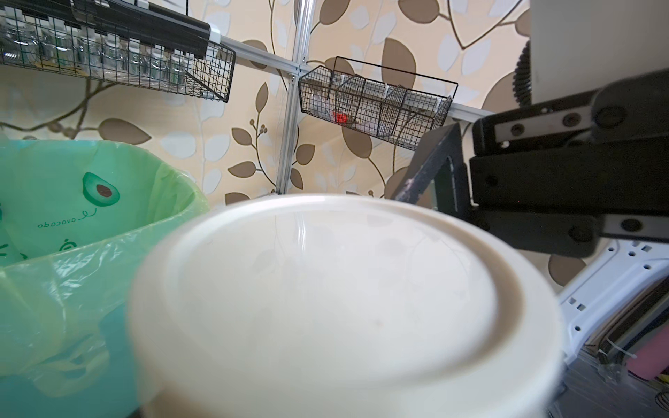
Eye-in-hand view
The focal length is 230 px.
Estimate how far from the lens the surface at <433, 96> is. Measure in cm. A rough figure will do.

Roughly 59 centimetres from the viewpoint.

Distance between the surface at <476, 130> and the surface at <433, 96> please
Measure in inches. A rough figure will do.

Approximately 21 inches.

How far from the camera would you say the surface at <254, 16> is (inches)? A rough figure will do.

The depth is 23 inches.

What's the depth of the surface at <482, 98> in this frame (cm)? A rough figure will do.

Depth: 55 centimetres.

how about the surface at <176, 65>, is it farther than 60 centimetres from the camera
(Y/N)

N.

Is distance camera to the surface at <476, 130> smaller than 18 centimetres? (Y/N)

Y.

